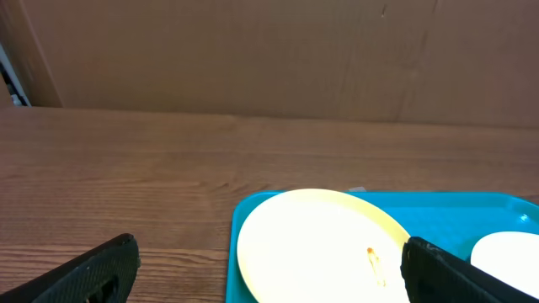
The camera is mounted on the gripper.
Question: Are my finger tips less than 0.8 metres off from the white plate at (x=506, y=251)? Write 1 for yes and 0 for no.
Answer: 1

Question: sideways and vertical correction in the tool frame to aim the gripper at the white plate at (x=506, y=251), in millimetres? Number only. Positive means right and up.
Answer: 265, -161

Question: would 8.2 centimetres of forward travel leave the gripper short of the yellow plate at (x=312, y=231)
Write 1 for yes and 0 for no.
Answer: 1

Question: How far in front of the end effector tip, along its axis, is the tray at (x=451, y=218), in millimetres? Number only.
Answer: 211

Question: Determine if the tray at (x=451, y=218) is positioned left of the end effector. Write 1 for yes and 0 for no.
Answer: 0

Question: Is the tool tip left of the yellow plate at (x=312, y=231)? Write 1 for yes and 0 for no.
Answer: 1

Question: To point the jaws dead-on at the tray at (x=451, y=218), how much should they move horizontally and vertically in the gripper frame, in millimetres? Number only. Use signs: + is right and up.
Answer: 237, -162

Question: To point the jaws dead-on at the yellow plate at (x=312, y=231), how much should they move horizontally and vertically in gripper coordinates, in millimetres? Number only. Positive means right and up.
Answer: 48, -153

